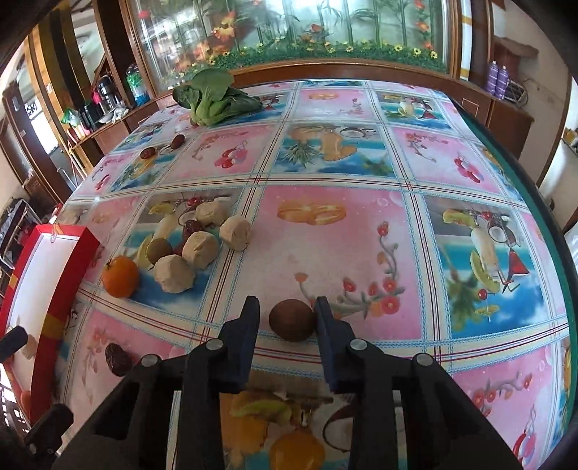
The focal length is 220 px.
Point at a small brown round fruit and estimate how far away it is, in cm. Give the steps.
Location: (292, 319)
Edge pixels: (277, 335), (308, 305)
Apparent size = sqrt((308 - 277)^2 + (335 - 305)^2) = 43 px
True size ≈ 2.3 cm
Distance = focal length * true size / apparent size = 220 * 2.3 / 43 = 11.8 cm
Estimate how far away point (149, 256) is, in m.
0.156
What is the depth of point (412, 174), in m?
0.191
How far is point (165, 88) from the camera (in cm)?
100.1
